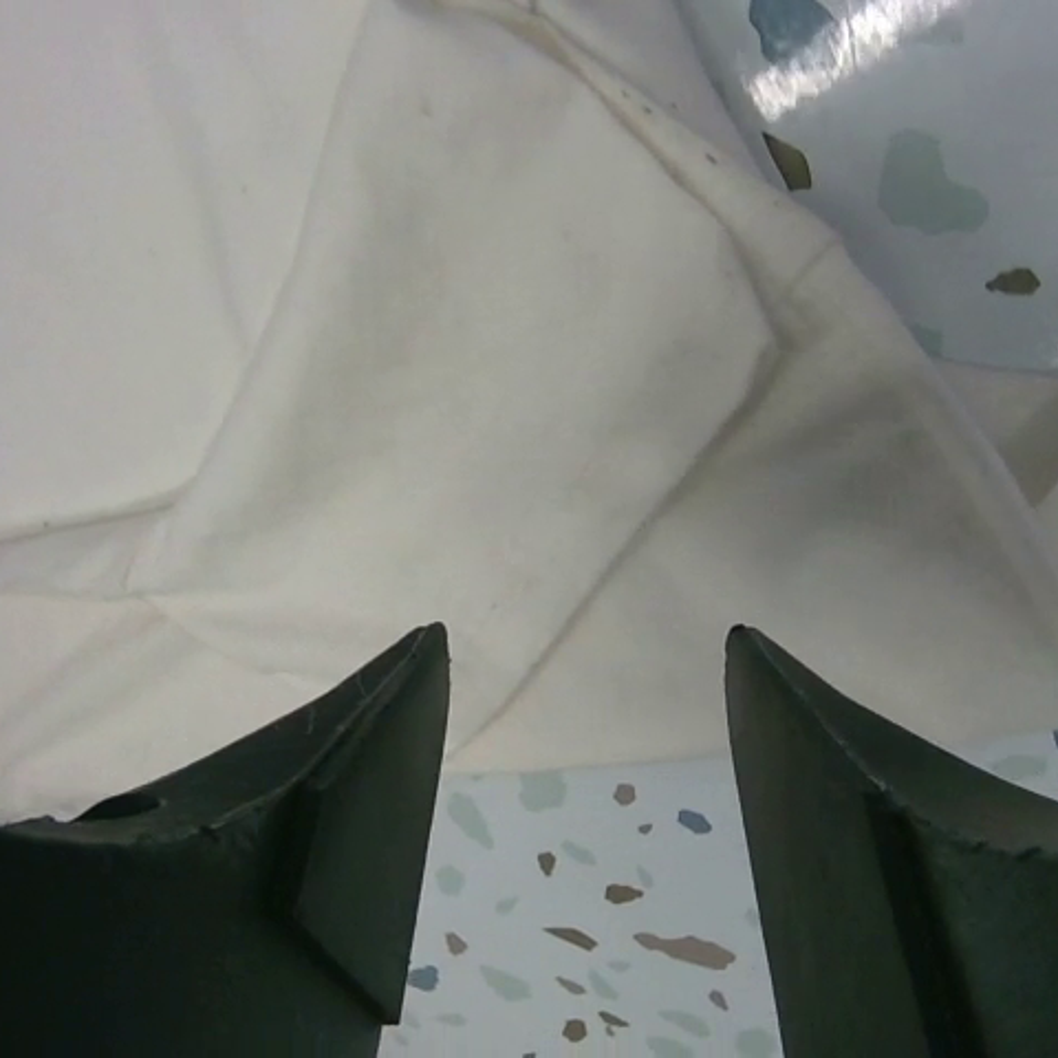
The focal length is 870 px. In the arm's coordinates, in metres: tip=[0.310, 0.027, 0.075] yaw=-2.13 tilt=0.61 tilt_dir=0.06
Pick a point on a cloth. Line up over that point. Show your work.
Cloth: at (322, 329)
Where the gripper would land: (686, 525)
Offset right in the image: about -0.094 m
Offset up in the image: about 0.040 m
Image right, in the arm's axes = (cos(yaw), sin(yaw)) = (cos(-2.13), sin(-2.13)) = (-0.531, -0.848)
Image up, in the arm's axes = (-sin(yaw), cos(yaw)) = (0.848, -0.531)
Move = offset right * image right + offset up * image up = -0.094 * (-0.531, -0.848) + 0.040 * (0.848, -0.531) = (0.084, 0.058) m
Goal = tip + move = (0.310, 0.027) + (0.084, 0.058) = (0.394, 0.085) m
Length of the move = sqrt(0.084^2 + 0.058^2) = 0.102 m
Already lined up (within 0.02 m)? 0.102 >= 0.02, so no
